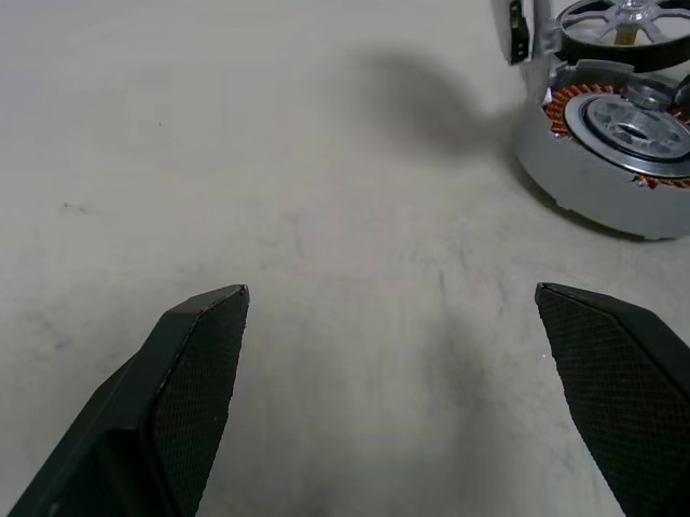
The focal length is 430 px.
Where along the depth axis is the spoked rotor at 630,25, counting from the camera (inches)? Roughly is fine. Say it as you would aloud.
Seven inches
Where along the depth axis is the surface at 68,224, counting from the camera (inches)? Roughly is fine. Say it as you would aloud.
Five inches
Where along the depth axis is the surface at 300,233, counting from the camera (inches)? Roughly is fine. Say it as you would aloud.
Five inches
